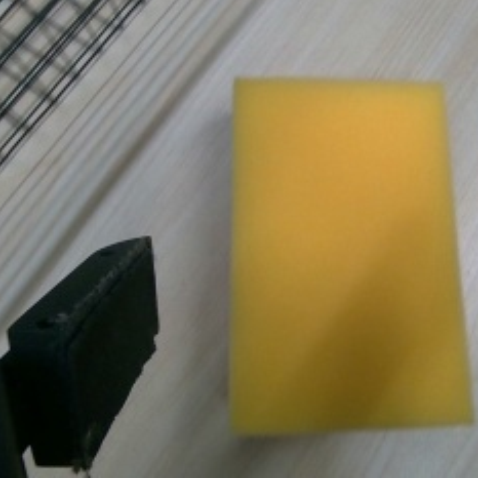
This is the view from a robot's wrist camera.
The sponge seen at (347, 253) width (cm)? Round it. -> approx. 7 cm
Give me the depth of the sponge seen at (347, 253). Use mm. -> approx. 128 mm
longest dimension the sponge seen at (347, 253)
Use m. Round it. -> approx. 0.10 m
